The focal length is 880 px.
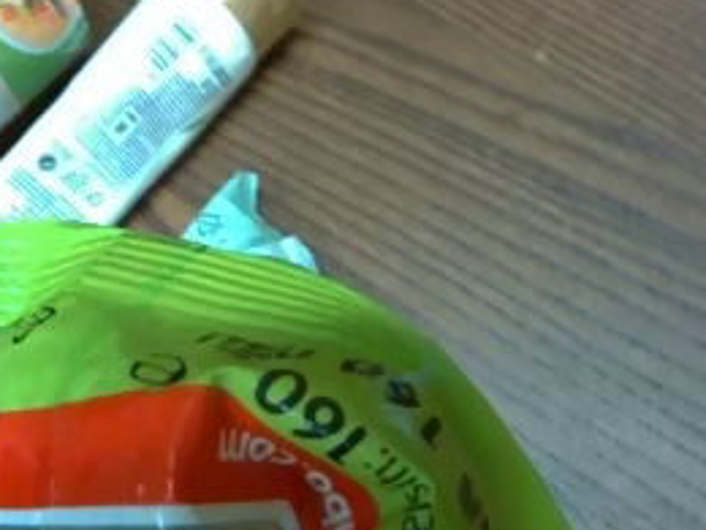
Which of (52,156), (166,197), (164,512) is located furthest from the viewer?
(166,197)

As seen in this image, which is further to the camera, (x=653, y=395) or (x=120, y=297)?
(x=653, y=395)

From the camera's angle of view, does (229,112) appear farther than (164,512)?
Yes

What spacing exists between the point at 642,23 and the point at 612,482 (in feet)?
0.554

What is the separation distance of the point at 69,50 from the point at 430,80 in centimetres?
14.0

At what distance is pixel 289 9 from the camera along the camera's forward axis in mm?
343

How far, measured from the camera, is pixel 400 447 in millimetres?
86

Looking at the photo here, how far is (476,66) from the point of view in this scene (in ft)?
1.168

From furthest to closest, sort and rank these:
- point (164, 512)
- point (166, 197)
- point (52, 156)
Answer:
point (166, 197)
point (52, 156)
point (164, 512)

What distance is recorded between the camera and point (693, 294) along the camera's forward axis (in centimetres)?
32.5

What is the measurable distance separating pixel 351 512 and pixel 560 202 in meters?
0.268

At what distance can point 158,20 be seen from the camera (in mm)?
314

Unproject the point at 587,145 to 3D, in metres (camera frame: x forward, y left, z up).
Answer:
(0.344, -0.082, 0.042)

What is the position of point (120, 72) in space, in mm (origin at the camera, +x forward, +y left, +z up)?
(310, 83, 69)

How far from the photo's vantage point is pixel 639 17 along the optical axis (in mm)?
357

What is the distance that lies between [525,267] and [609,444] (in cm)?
6.7

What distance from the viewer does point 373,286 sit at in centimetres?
33.3

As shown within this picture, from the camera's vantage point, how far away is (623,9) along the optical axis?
0.359 m

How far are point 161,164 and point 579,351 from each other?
0.165 metres

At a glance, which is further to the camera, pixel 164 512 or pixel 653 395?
pixel 653 395

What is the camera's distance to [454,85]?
354mm

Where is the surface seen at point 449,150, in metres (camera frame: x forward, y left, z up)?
(0.347, -0.034, 0.042)
